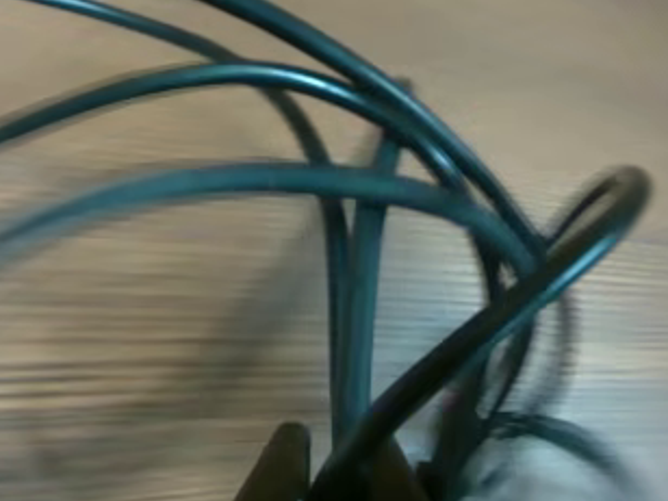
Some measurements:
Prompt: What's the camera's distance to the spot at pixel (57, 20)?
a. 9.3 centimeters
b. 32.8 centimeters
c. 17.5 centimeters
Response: c.

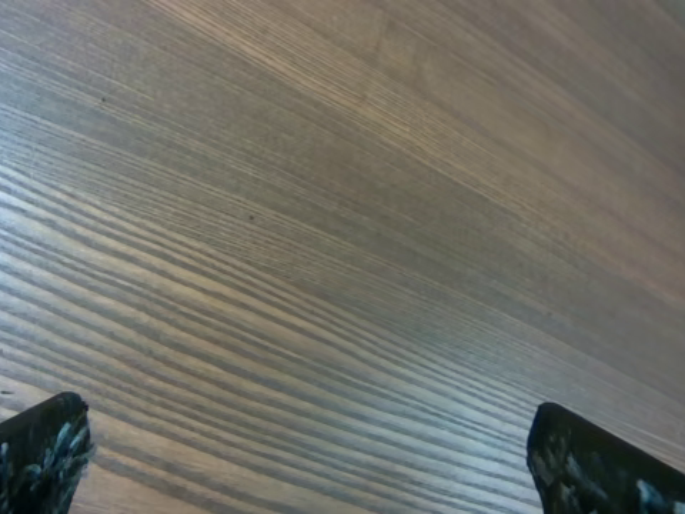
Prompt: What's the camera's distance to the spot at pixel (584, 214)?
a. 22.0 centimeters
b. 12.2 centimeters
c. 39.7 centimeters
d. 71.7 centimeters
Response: c.

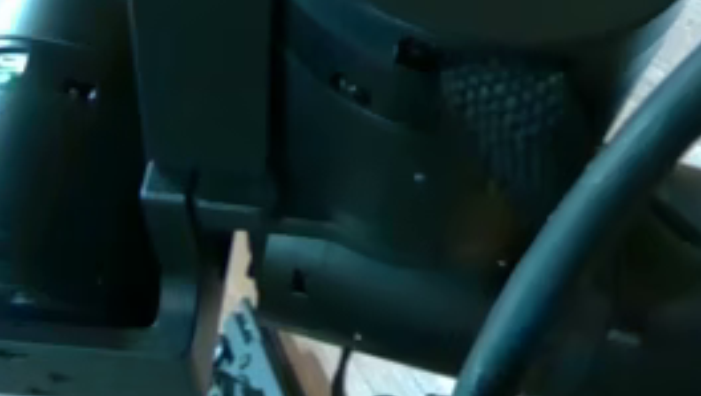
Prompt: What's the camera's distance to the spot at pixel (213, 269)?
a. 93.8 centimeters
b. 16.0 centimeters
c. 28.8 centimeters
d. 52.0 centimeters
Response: b.

